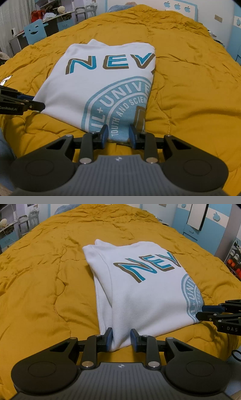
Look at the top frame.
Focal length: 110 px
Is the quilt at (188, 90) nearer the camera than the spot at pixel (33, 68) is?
yes

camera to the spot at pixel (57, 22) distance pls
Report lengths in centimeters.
158.9 cm

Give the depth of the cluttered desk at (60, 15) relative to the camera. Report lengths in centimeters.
140.0 cm

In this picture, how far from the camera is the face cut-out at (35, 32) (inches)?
49.4 in

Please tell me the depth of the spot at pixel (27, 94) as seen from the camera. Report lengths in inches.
8.7 in

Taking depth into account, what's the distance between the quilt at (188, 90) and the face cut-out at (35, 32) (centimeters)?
225.4 cm

